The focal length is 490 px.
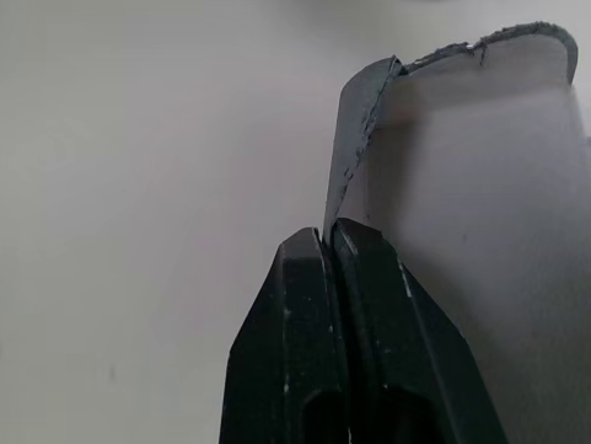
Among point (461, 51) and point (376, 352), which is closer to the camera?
point (376, 352)

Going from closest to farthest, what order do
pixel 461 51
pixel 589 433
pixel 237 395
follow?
1. pixel 237 395
2. pixel 589 433
3. pixel 461 51

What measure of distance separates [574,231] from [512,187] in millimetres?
15

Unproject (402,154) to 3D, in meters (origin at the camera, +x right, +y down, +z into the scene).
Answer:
(0.025, -0.016, 0.115)

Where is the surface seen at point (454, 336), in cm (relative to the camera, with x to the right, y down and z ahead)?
(2.1, 1.5, 6.6)

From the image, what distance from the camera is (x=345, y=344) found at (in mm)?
67

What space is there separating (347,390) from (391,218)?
2.17 inches

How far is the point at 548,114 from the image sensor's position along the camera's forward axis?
0.378ft

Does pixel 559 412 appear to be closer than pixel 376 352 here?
No

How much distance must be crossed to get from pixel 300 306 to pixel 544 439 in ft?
0.168

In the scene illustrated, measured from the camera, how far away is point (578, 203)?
10.9 cm

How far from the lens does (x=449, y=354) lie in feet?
0.208

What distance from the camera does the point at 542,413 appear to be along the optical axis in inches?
3.38

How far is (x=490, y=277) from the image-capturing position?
0.324ft

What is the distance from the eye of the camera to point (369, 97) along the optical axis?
95mm

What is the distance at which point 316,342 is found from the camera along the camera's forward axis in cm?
6.3

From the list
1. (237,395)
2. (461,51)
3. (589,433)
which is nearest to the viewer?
(237,395)

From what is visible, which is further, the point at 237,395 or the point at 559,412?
the point at 559,412

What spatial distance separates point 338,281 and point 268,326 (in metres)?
0.015

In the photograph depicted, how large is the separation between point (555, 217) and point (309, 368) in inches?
2.85

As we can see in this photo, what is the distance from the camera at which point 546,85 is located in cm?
11.7

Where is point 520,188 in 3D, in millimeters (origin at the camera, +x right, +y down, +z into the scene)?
(49, -7, 107)

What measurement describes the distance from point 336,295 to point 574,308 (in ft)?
0.175
